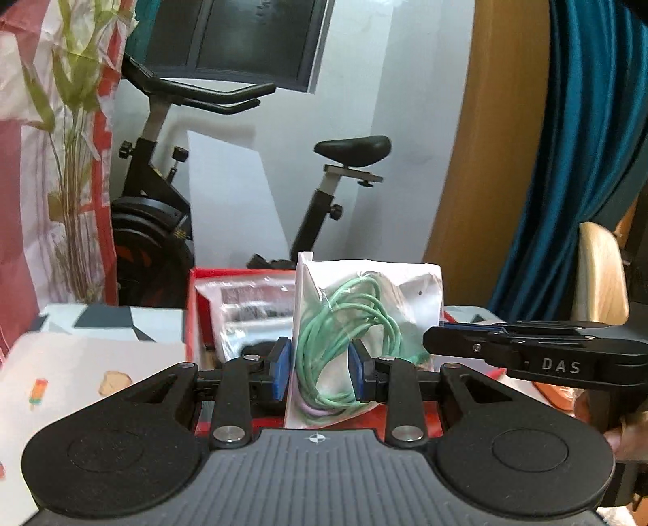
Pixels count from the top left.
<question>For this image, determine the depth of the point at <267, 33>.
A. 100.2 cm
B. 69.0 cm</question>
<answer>A.</answer>
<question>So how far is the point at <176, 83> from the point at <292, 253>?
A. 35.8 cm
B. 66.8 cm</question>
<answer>B.</answer>
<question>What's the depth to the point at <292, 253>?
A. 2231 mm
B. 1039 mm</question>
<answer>B.</answer>
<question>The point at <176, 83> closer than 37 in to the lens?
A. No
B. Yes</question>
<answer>B.</answer>
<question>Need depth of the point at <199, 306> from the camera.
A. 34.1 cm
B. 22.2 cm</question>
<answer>A.</answer>
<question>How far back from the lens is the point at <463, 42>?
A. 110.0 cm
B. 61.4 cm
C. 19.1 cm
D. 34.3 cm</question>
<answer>B.</answer>
